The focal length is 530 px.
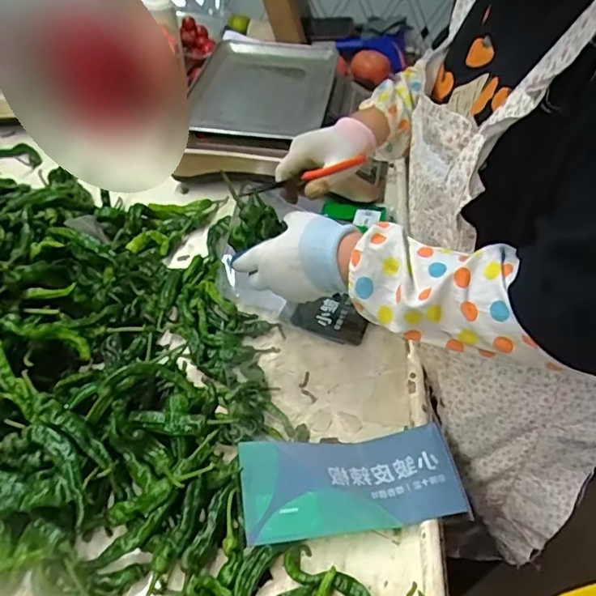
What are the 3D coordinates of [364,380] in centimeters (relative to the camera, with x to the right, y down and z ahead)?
(8.4, 10.3, 66.6)

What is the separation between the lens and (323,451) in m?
0.571

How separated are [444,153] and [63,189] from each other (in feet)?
2.025

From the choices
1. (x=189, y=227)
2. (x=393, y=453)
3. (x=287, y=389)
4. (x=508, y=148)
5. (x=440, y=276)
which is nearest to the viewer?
(x=508, y=148)

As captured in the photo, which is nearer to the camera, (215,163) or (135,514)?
(135,514)

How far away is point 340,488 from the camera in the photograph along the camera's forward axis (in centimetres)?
54.2

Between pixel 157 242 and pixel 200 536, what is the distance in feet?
1.484

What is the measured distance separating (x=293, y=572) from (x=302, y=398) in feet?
0.657

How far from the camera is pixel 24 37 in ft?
3.696

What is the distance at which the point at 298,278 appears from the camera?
528 mm

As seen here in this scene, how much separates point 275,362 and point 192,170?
391 millimetres

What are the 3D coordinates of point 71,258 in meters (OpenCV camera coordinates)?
(-0.303, -0.053, 0.712)

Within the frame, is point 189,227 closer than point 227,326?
No

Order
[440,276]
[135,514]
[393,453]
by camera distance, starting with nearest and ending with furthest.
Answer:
1. [440,276]
2. [135,514]
3. [393,453]

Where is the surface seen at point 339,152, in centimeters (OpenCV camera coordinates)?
(5.0, -17.4, 63.4)

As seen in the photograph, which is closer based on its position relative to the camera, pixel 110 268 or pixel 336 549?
pixel 336 549

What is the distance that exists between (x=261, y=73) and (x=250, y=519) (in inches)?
32.21

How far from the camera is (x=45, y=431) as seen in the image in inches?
20.26

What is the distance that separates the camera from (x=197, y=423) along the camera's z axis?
553 mm

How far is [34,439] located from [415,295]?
1.261 ft

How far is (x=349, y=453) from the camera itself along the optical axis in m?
0.578

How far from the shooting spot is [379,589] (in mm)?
502

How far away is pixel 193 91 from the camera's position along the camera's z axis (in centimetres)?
107.5
